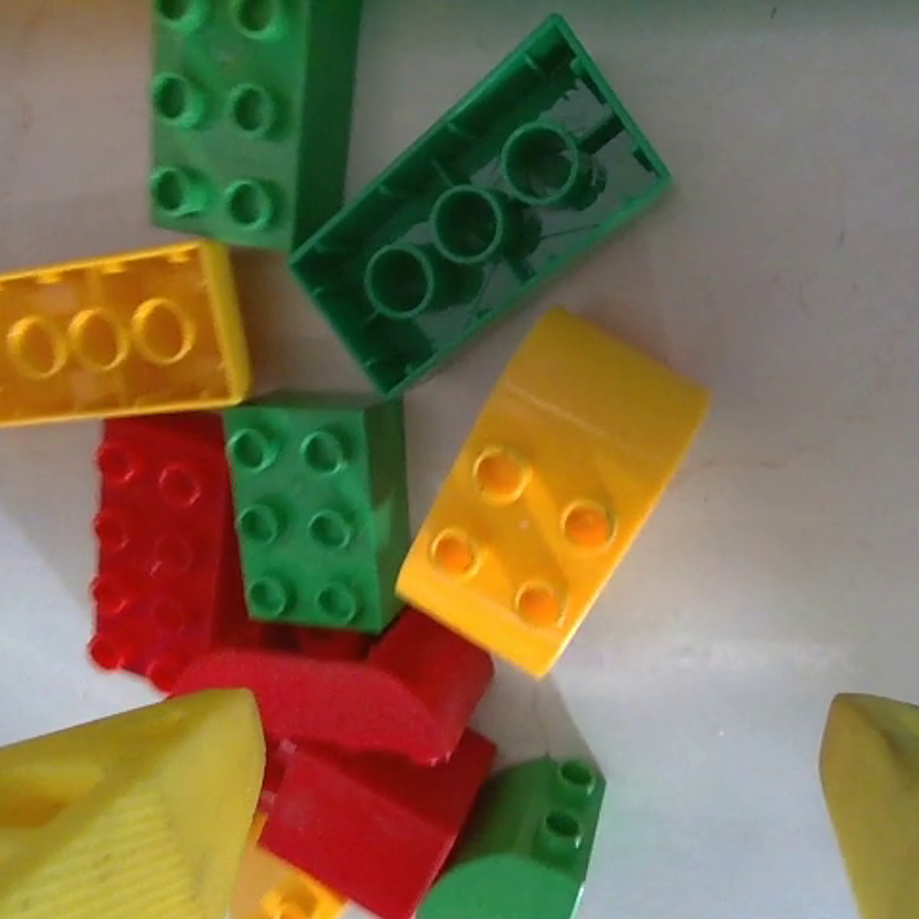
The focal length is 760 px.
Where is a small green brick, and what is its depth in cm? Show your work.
Position in the image: (318, 460)
Edges: (312, 394), (327, 626)
Size in the image = √((327 − 312)² + (626 − 394)²) = 232 px
Real size ≈ 4.8 cm
Depth = focal length × real size / size in the image = 760 × 4.8 / 232 = 15.7 cm
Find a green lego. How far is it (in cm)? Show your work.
Position in the image: (255, 75)
Edges: (155, 121), (350, 126)
Size in the image = √((350 − 155)² + (126 − 121)²) = 195 px
Real size ≈ 3.5 cm
Depth = focal length × real size / size in the image = 760 × 3.5 / 195 = 13.6 cm
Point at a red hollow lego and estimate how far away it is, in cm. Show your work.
Position in the image: (370, 824)
Edges: (288, 755), (454, 838)
Size in the image = √((454 − 288)² + (838 − 755)²) = 186 px
Real size ≈ 3.9 cm
Depth = focal length × real size / size in the image = 760 × 3.9 / 186 = 15.9 cm
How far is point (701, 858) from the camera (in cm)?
17.7
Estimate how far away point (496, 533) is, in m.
0.122
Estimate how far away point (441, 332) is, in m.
0.140
